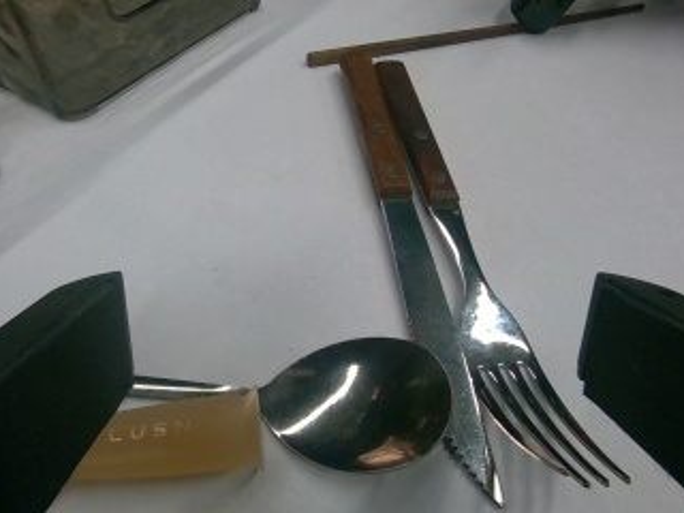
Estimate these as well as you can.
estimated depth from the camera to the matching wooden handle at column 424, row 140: 19.8 cm.
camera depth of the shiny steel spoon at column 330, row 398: 12.5 cm.
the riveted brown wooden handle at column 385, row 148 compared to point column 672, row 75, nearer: The riveted brown wooden handle at column 385, row 148.
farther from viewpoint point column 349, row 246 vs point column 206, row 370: Point column 349, row 246.
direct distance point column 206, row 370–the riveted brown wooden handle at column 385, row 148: 11.2 cm.
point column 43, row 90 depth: 18.8 cm.
